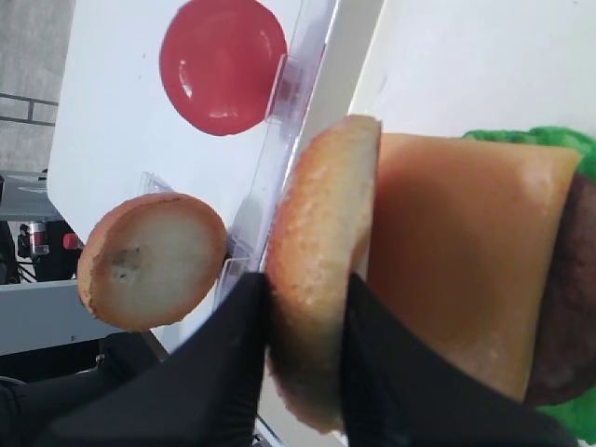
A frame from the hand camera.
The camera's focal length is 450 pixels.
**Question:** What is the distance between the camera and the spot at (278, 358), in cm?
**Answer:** I'd estimate 11.0 cm.

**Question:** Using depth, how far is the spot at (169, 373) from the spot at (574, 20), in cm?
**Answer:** It comes to 19.5 cm.

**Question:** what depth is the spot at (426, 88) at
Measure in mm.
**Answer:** 227 mm from the camera.

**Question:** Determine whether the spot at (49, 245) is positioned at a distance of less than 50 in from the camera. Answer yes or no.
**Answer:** no

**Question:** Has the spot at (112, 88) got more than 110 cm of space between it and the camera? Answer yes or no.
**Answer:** no

